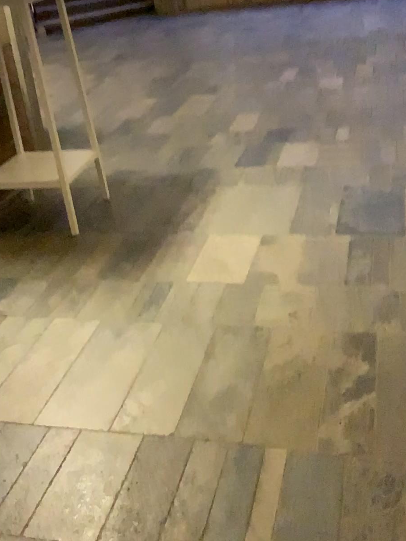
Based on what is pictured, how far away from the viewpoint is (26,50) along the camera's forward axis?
10.8 ft

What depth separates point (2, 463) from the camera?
6.83 ft

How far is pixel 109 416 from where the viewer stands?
2238 mm

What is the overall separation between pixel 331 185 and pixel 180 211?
81cm

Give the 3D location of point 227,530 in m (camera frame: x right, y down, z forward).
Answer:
(0.06, 0.63, 1.80)

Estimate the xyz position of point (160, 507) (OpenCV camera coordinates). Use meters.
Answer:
(-0.11, 0.60, 1.88)

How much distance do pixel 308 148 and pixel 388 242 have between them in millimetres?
1210

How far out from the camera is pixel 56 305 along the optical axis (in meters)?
2.88

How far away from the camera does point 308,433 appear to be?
6.81 feet

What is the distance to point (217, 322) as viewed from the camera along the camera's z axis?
104 inches

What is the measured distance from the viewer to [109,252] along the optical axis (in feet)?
10.7

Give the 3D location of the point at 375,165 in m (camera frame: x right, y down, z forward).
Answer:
(0.94, -0.58, 3.89)

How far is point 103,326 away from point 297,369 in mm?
777

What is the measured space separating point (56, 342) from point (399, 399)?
122 centimetres

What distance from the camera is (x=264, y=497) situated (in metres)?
1.87

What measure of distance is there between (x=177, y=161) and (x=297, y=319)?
1845 millimetres

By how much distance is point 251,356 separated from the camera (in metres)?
2.45

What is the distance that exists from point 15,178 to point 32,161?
0.54 feet
